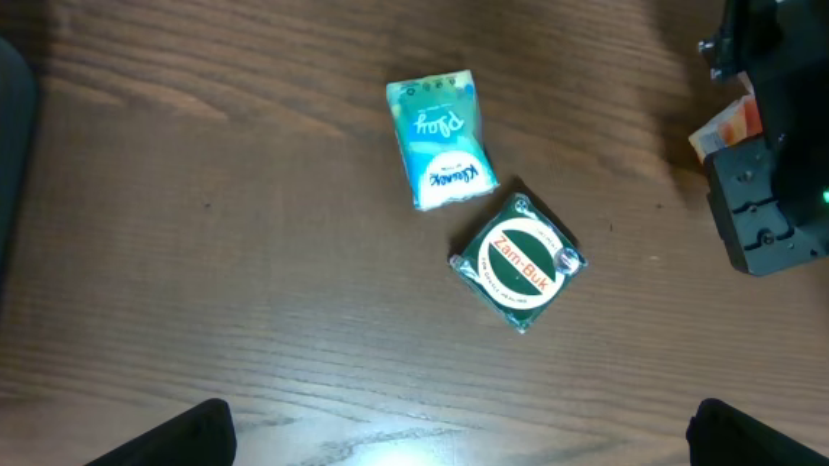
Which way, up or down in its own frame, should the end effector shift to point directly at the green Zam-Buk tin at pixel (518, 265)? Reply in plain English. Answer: To aim directly at the green Zam-Buk tin at pixel (518, 265), the end effector must shift, in its own frame, down.
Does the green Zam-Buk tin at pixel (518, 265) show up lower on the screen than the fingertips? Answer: No.
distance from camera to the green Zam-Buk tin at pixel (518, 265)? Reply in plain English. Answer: The green Zam-Buk tin has a depth from the camera of 11.4 in.
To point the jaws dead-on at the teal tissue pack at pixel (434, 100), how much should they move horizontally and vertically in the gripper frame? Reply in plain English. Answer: Relative to where the gripper currently aims, the teal tissue pack lies 0.6 in left and 1.4 in up.
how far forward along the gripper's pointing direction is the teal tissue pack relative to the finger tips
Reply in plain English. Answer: Along where the gripper points, the separation between its tips and the teal tissue pack is 8.5 in.
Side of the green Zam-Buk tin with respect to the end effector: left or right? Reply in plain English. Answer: To center on the green Zam-Buk tin, the arm must translate right.
